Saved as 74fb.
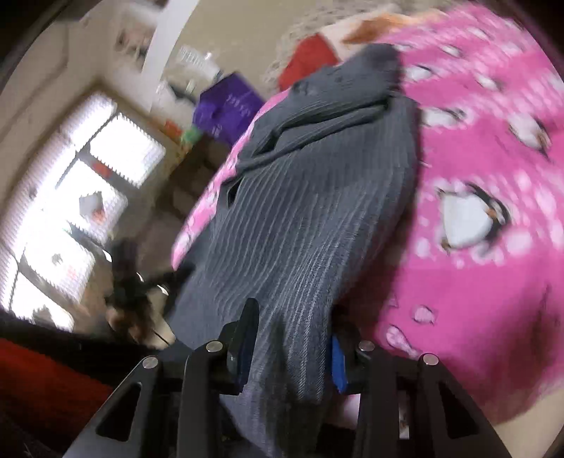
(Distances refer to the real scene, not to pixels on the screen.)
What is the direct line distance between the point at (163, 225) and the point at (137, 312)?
2.54 metres
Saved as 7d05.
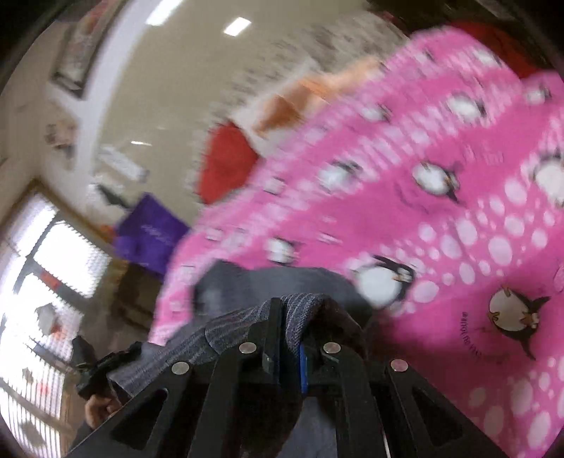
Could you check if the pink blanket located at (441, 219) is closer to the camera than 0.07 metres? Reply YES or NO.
NO
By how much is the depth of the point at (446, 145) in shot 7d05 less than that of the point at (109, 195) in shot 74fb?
1.85 metres
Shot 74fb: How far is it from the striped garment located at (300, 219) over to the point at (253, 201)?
0.05 metres
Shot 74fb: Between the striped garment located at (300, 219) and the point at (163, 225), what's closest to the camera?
the striped garment located at (300, 219)
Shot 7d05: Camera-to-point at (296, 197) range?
0.28 metres
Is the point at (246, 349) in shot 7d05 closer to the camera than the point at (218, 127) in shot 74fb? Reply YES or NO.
YES
